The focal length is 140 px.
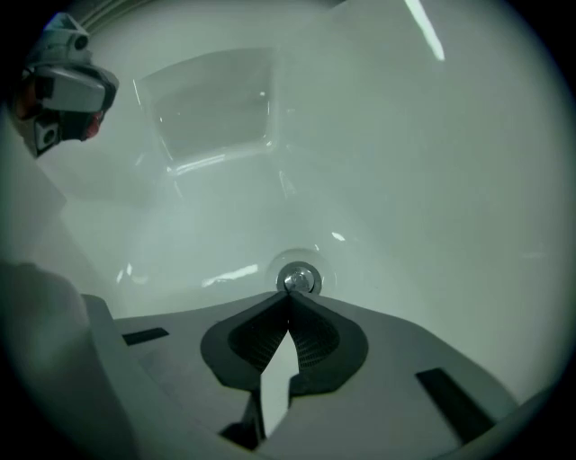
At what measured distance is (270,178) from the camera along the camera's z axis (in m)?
0.454

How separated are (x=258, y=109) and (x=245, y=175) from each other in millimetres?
289

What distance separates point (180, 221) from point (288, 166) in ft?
1.368

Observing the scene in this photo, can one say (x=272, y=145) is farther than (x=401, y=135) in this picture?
Yes

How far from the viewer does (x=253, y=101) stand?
0.415 meters

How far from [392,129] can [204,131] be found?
59.1 centimetres

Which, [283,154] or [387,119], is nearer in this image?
[387,119]

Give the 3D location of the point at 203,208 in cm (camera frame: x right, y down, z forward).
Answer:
(-28.2, -5.8, 40.9)

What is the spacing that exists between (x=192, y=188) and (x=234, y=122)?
0.300 meters

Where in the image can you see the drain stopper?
(299, 280)

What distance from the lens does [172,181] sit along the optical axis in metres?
0.420

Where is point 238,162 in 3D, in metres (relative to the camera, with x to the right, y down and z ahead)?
(-0.190, -0.245, 0.476)

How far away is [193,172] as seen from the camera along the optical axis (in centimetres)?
44.4

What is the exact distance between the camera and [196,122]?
387 mm

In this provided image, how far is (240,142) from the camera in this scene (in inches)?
18.91

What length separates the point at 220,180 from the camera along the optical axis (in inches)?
17.50

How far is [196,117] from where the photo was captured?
1.236 feet
